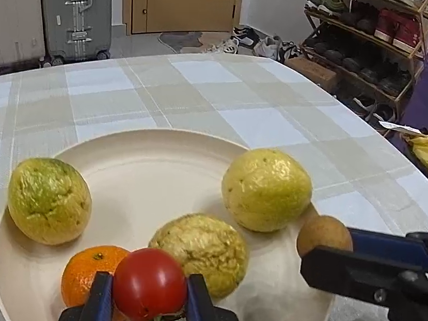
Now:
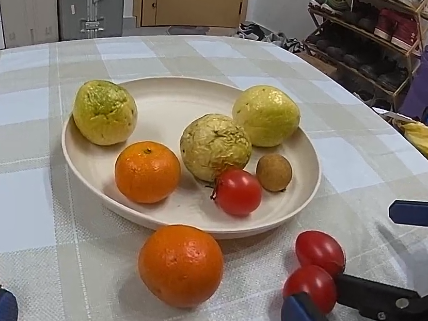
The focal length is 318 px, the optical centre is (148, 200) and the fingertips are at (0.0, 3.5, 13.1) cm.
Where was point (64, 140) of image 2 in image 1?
out of view
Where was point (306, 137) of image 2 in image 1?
[318, 214]
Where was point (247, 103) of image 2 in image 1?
[241, 180]
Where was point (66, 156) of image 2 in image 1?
out of view
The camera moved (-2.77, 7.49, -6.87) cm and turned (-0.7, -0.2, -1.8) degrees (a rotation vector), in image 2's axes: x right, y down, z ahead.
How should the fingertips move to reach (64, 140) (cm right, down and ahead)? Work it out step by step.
Same point in image 1: out of view, so can't triangulate
Depth ≈ 24.7 cm
Right of the camera ≈ -6.8 cm
Down from the camera ≈ -4.8 cm
Offset = (right, down, depth) − fingertips = (-6.8, -4.8, 24.7) − (0.0, 3.5, 13.1) = (-6.8, -8.3, 11.6) cm
Between the fingers? no
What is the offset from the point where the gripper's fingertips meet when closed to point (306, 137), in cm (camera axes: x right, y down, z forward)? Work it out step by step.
Same point in image 1: (318, 214)
Lens distortion: too large to triangulate
Depth ≈ 27.7 cm
Right of the camera ≈ 15.3 cm
Down from the camera ≈ -6.1 cm
Offset = (right, down, depth) − fingertips = (15.3, -6.1, 27.7) − (0.0, 3.5, 13.1) = (15.3, -9.6, 14.6) cm
Between the fingers? no
